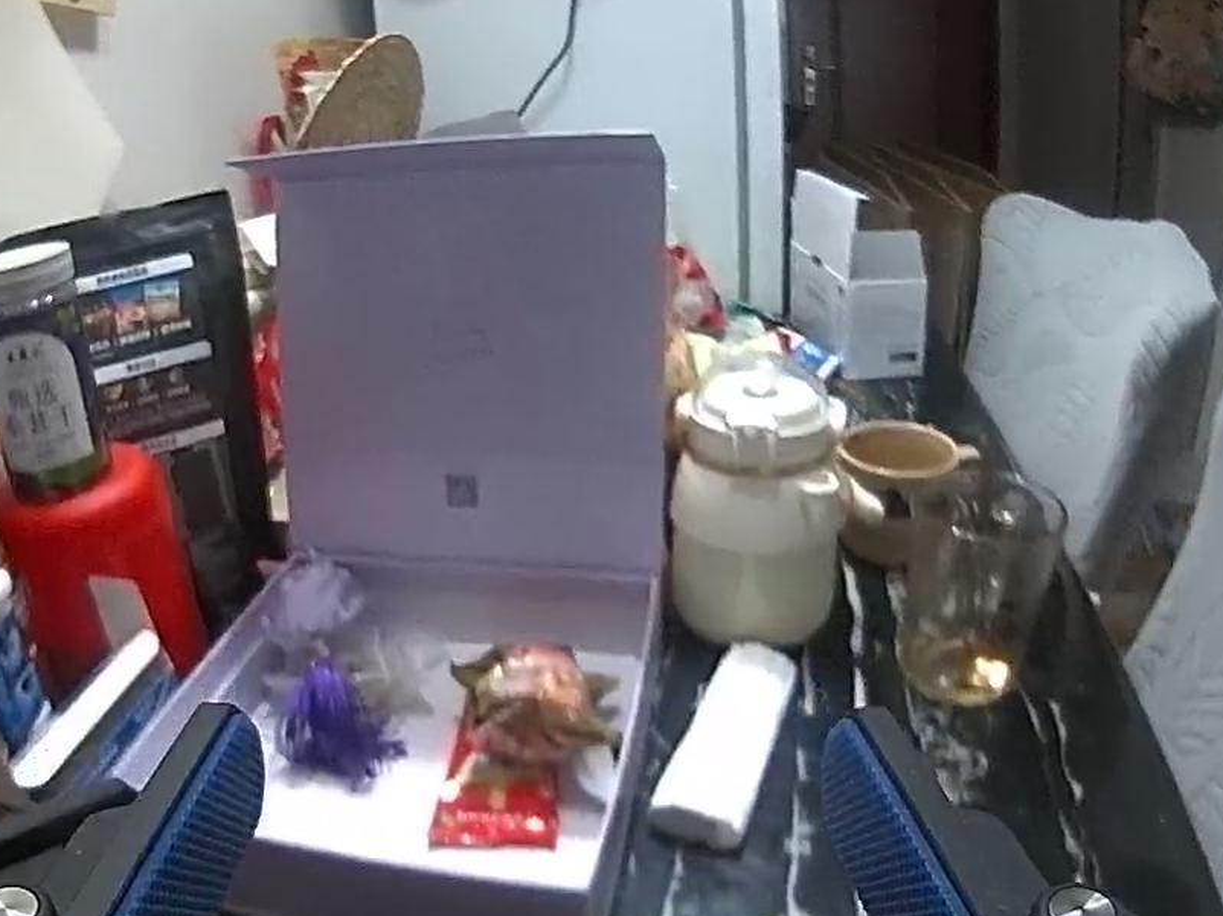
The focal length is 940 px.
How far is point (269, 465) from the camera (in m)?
0.625
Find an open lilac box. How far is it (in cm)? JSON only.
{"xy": [470, 910], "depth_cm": 32.8}
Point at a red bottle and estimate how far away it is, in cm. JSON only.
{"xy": [98, 554], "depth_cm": 41.7}
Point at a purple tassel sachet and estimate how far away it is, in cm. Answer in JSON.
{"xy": [336, 717], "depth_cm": 43.7}
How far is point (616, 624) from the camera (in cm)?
51.6
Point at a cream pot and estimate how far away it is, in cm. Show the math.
Location: (752, 531)
Endpoints: (671, 495), (842, 501)
Span in pixels = √((842 - 671)² + (501 - 495)²) = 171 px
True span ≈ 9.1 cm
Distance from the camera = focal length × true span / span in pixels = 940 × 9.1 / 171 = 50.0 cm
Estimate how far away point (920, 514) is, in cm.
45.2
